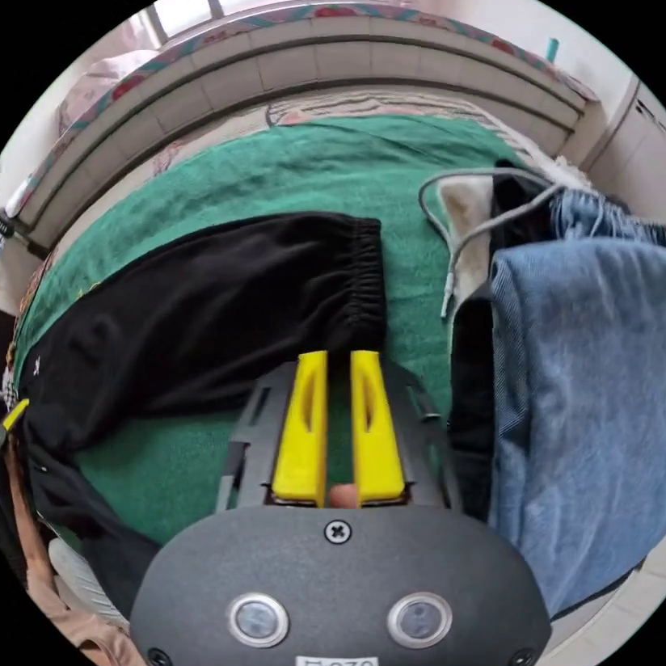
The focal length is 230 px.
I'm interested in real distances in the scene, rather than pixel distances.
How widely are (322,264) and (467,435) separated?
0.212 meters

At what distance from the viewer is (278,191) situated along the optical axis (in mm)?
298

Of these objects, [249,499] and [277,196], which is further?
[277,196]

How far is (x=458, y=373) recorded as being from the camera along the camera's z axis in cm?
16.8

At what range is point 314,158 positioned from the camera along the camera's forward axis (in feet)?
1.002

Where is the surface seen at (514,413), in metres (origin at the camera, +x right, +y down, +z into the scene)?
(0.117, 0.049, 0.112)

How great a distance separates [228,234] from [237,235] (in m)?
0.013

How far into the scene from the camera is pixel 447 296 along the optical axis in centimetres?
21.8

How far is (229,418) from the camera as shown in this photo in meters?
0.204

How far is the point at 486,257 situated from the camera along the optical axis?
7.21 inches

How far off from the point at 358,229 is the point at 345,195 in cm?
8.9

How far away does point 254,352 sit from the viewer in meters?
0.213

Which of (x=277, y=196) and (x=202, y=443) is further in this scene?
(x=277, y=196)

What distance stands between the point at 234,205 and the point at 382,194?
212mm

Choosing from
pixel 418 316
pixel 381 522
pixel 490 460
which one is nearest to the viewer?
pixel 381 522

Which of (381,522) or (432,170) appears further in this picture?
(432,170)

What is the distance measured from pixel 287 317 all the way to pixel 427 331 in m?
0.139

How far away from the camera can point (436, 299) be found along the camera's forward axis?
0.224 metres

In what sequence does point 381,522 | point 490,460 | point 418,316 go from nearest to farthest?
point 381,522, point 490,460, point 418,316

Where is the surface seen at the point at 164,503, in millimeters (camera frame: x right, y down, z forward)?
(-208, 194, 180)

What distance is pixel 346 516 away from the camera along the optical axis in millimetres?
43

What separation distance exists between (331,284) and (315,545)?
203mm

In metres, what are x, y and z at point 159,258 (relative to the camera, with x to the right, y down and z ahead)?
(-0.235, -0.107, 0.253)
